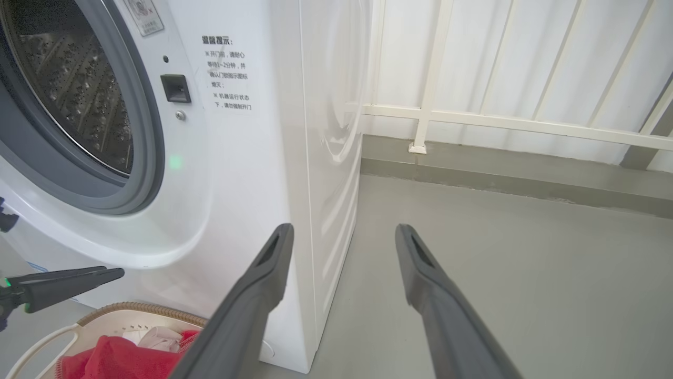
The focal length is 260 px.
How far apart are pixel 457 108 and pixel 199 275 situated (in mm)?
1052

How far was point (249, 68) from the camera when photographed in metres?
0.163

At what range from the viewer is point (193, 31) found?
0.160m

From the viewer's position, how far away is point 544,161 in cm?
101.1

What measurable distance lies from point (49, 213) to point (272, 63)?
17.87 inches

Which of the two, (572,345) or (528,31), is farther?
(528,31)

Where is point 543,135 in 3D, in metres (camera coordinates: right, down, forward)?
(0.851, -0.215, 1.028)

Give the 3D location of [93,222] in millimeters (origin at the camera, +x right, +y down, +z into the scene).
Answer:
(-337, 48, 348)

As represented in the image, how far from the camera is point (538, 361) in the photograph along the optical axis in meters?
0.434

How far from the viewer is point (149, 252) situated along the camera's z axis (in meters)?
0.341

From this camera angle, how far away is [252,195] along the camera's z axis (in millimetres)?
220

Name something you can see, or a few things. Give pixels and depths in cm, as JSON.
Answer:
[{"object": "white railing", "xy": [499, 121], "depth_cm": 92.7}]

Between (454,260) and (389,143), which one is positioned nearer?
(454,260)

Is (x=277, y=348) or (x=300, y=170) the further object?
(x=277, y=348)

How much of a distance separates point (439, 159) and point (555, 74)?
1.502ft

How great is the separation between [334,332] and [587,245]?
712 millimetres

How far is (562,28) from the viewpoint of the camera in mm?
808

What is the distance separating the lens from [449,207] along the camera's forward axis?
2.705 ft
